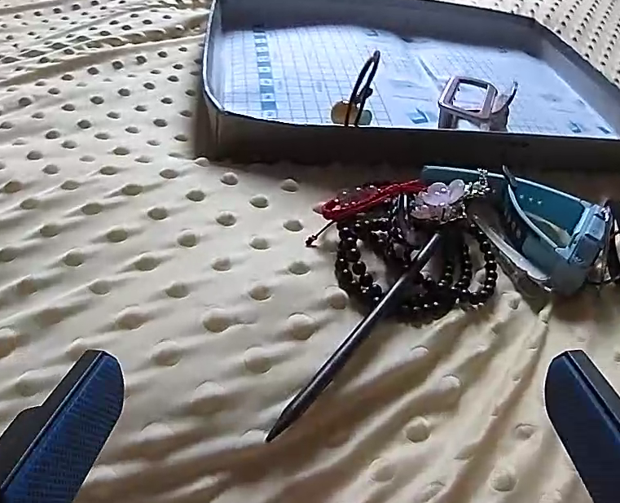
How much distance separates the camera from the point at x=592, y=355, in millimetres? 196 mm.
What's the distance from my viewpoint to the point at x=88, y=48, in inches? 13.6 in.
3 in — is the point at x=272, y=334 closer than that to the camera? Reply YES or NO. NO.
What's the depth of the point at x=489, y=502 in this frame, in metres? 0.148 m.
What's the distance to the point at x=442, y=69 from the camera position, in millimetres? 406 mm.
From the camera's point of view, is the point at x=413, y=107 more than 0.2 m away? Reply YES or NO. YES.
